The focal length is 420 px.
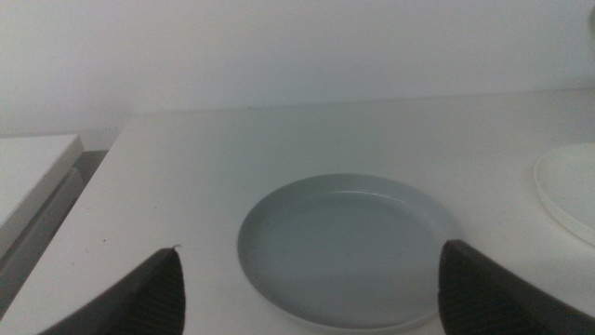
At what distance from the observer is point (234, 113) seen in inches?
24.34

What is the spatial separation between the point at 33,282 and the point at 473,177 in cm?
42.3

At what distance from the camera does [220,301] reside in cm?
31.7

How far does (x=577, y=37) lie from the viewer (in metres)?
0.608

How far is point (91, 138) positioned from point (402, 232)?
19.48 inches

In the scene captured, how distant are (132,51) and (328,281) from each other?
42.8cm

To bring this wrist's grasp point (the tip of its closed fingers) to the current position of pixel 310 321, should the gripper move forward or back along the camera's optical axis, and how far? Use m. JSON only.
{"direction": "forward", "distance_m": 0.177}

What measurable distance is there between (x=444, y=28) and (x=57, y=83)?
547 millimetres

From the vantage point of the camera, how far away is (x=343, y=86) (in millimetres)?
621

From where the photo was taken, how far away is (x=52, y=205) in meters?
0.504

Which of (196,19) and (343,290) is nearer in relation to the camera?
(343,290)

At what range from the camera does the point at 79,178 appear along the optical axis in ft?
1.814

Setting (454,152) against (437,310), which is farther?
(454,152)

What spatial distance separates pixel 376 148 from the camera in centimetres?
51.2

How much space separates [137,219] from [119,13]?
296 millimetres

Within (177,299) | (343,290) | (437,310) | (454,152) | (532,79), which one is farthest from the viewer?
(532,79)

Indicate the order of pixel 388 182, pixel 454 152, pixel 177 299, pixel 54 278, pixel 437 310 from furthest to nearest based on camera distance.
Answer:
pixel 454 152 → pixel 388 182 → pixel 54 278 → pixel 437 310 → pixel 177 299

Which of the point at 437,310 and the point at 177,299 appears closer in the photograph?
the point at 177,299

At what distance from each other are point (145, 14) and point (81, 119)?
7.50 inches

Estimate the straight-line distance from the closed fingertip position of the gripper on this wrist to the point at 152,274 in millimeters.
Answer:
44

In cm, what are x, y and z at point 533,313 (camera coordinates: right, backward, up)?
(4.4, -7.9, -2.7)

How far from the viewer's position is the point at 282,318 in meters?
0.301

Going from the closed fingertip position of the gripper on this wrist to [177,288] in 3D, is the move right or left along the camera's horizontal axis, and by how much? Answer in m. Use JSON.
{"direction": "left", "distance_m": 0.036}

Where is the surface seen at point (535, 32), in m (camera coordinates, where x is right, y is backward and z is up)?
(0.338, -0.601, 0.193)

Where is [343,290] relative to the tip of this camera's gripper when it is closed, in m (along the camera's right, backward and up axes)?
(0.031, -0.200, -0.062)

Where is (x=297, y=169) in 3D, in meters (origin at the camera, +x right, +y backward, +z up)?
(0.000, -0.477, -0.002)

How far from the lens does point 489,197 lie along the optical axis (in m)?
0.416
